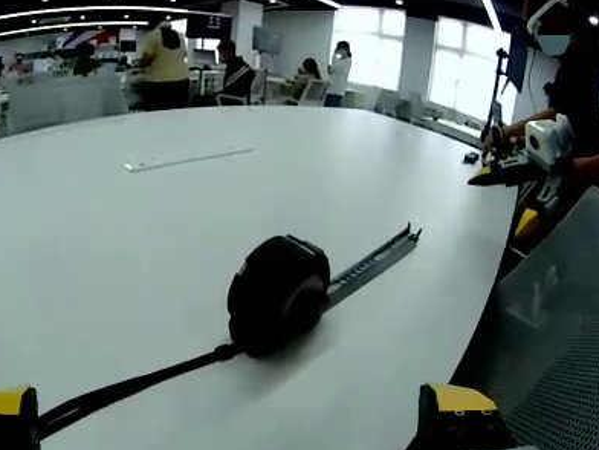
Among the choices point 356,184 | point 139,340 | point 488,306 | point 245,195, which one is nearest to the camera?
point 139,340

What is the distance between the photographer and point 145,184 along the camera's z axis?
0.486 metres

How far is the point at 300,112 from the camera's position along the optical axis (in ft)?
4.301

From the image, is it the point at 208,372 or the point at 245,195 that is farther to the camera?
the point at 245,195

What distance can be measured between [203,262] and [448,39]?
6.308 meters

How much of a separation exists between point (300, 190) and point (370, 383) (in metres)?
0.366

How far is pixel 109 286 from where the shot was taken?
0.271 metres

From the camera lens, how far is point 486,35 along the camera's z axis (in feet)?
14.179

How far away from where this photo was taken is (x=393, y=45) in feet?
17.871

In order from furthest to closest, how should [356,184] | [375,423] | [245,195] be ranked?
[356,184] → [245,195] → [375,423]

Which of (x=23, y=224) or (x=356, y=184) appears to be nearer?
(x=23, y=224)

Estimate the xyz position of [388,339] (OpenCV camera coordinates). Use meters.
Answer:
(0.086, 0.104, 0.282)

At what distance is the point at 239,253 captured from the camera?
36.2cm

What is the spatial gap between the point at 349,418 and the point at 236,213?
0.310m

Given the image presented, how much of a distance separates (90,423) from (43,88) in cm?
123.1

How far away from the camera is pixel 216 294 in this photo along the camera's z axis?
0.296 metres

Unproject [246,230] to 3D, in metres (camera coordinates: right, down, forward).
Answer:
(-0.067, 0.007, 0.406)

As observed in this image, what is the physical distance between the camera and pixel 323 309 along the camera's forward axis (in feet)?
0.970

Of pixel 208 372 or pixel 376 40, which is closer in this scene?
pixel 208 372

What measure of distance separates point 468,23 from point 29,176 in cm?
644.6

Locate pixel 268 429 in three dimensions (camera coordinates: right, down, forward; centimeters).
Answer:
(-1.6, 13.8, 18.8)

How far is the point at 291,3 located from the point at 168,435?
758.7 cm

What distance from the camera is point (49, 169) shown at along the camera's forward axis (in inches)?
19.50
